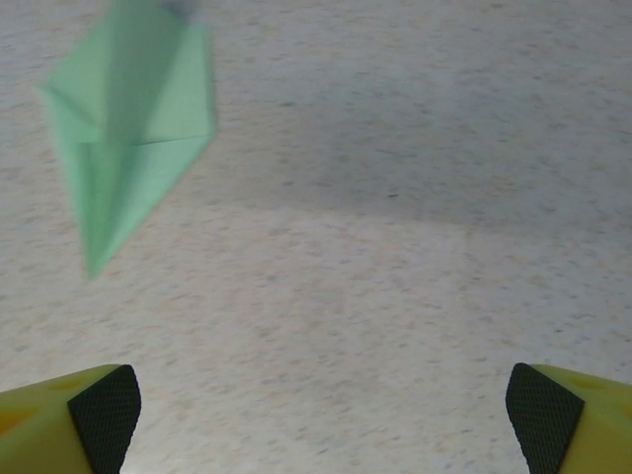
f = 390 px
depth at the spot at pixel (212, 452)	0.247m.
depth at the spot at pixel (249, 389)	0.254m.
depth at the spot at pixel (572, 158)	0.279m.
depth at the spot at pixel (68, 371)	0.256m.
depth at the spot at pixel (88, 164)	0.281m.
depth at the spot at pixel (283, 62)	0.293m.
